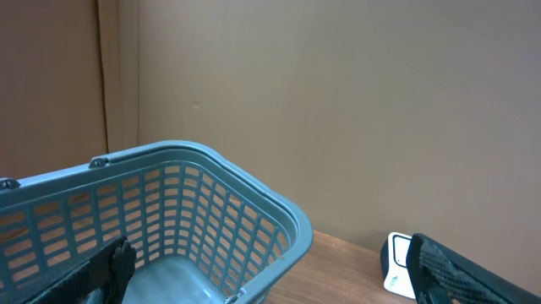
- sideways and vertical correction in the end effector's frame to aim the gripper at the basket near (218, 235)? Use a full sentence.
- To line the gripper up with the basket near (218, 235) in its own frame, it should move 9.1 cm to the left and 26.8 cm down.
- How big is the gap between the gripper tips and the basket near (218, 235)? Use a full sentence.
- The distance separating the basket near (218, 235) from the fingertips is 40.8 cm.
